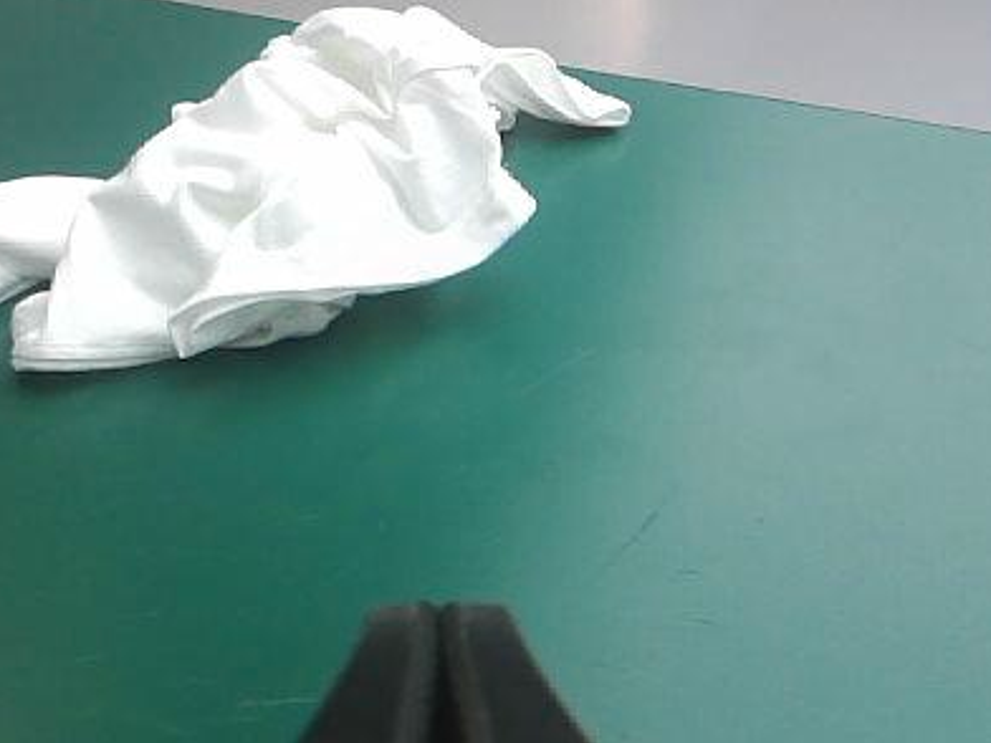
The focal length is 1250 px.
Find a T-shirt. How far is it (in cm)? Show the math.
Location: (274, 190)
Opposite edges: (203, 99), (313, 333)
Apparent size = √((313 − 203)² + (333 − 99)²) = 259 px
True size ≈ 11.0 cm
Distance from the camera = focal length × true size ÷ apparent size = 1250 × 11.0 ÷ 259 = 53.1 cm
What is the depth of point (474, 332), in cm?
51.5
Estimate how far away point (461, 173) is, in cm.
51.7
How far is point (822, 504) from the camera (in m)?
0.43
